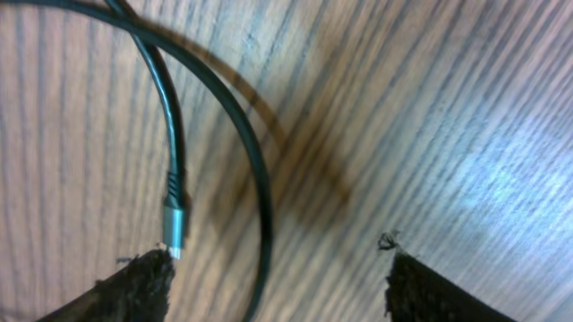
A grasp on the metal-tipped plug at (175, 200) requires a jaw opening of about 11 mm.
